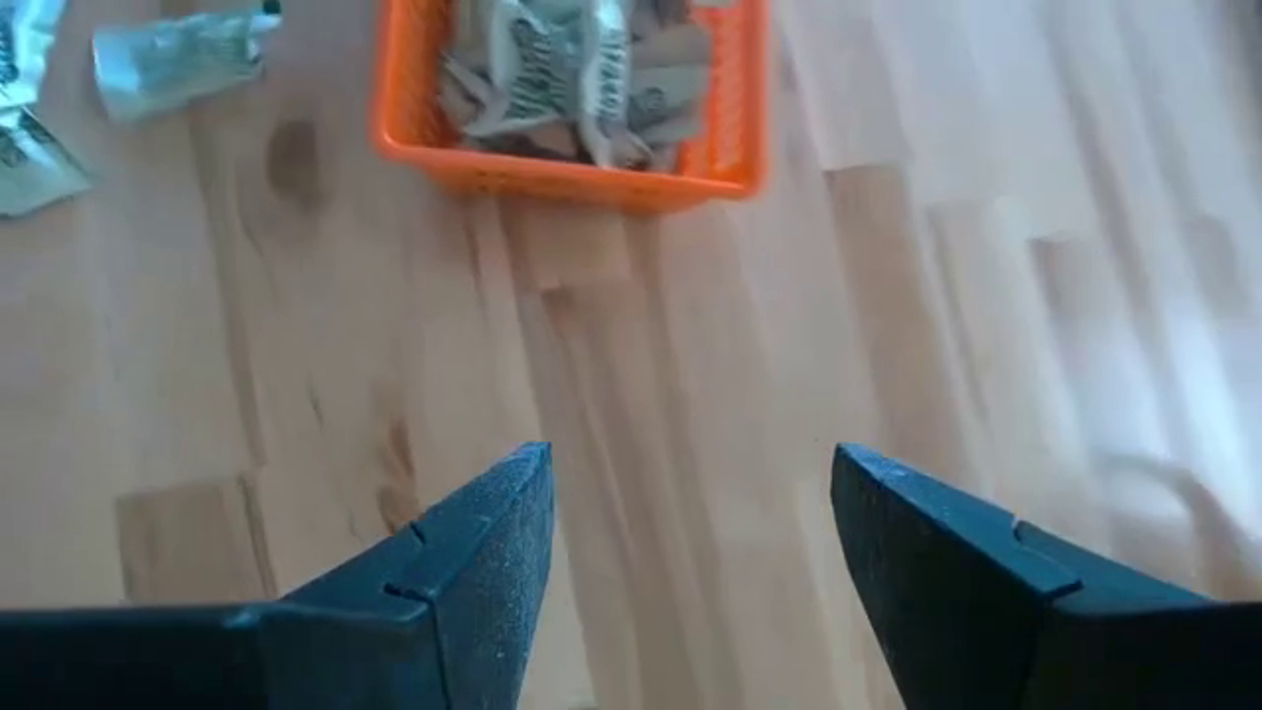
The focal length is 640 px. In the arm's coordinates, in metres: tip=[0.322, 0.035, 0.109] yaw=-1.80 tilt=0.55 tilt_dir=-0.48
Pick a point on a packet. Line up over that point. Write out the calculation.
Packet: at (172, 60)
Where the gripper would land: (615, 466)
Gap right in the picture ≈ -0.153 m
Gap up in the picture ≈ 0.133 m
Picture right, in the arm's axes = (cos(yaw), sin(yaw)) = (cos(-1.80), sin(-1.80)) = (-0.227, -0.974)
Picture up, in the arm's axes = (-sin(yaw), cos(yaw)) = (0.974, -0.227)
Move = gap right * picture right + gap up * picture up = -0.153 * (-0.227, -0.974) + 0.133 * (0.974, -0.227) = (0.164, 0.119) m
Goal = tip + move = (0.322, 0.035) + (0.164, 0.119) = (0.486, 0.154) m
Distance to move = sqrt(0.164^2 + 0.119^2) = 0.203 m
Lined up before moving (within 0.02 m)? 0.203 >= 0.02, so no
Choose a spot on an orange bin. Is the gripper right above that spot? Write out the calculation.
Orange bin: at (724, 154)
Where the gripper would land: (615, 466)
Gap right in the picture ≈ 0.030 m
Gap up in the picture ≈ 0.101 m
Picture right, in the arm's axes = (cos(yaw), sin(yaw)) = (cos(-1.80), sin(-1.80)) = (-0.227, -0.974)
Picture up, in the arm's axes = (-sin(yaw), cos(yaw)) = (0.974, -0.227)
Move = gap right * picture right + gap up * picture up = 0.030 * (-0.227, -0.974) + 0.101 * (0.974, -0.227) = (0.092, -0.052) m
Goal = tip + move = (0.322, 0.035) + (0.092, -0.052) = (0.414, -0.017) m
Distance to move = sqrt(0.092^2 + (-0.052)^2) = 0.106 m
Lined up (within 0.02 m)? 0.106 >= 0.02, so no
